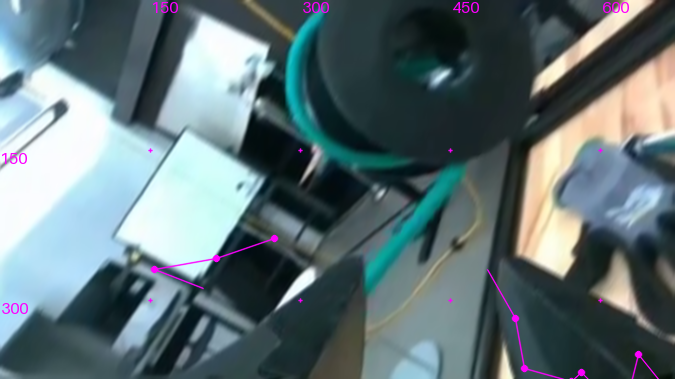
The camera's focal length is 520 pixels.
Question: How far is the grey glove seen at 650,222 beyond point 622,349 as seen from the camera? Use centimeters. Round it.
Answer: 32

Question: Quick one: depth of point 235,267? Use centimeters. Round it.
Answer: 468

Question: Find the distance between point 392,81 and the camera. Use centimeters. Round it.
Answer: 15

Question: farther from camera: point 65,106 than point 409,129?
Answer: yes

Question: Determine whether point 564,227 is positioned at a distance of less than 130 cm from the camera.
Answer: yes

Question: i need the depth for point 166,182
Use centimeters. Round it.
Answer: 437

